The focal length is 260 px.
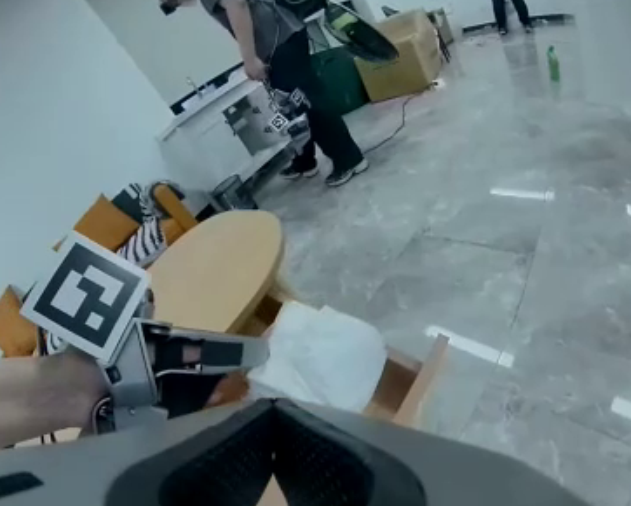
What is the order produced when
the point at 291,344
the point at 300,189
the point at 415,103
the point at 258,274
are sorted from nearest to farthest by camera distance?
the point at 291,344 → the point at 258,274 → the point at 300,189 → the point at 415,103

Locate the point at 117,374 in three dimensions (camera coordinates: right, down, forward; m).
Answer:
(-0.119, 0.073, 0.123)

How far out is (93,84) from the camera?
4.413 ft

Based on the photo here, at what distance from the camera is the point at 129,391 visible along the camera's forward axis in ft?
0.410

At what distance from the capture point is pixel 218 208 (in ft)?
7.047

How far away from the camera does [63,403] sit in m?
0.113

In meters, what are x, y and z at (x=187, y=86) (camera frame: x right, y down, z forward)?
(-1.084, -1.504, 1.973)

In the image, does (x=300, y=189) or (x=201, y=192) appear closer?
(x=300, y=189)

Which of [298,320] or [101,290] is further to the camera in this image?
[298,320]

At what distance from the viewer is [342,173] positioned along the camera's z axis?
4.781 ft

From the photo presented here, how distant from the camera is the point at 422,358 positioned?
0.617 metres

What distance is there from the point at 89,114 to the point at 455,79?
9.403ft

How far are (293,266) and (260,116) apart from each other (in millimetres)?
1353

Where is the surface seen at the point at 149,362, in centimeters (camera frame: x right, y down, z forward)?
(-10.1, 6.6, 13.4)

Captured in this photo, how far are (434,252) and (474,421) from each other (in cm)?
51.6

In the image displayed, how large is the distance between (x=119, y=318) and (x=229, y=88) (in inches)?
77.33

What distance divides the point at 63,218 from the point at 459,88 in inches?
120.49

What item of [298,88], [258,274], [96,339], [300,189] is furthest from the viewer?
[300,189]

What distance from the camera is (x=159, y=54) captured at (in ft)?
5.711

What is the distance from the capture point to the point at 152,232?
4.367 feet

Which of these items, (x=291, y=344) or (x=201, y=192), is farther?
(x=201, y=192)

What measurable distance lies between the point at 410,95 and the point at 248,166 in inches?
59.98

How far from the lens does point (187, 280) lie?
48.7 centimetres
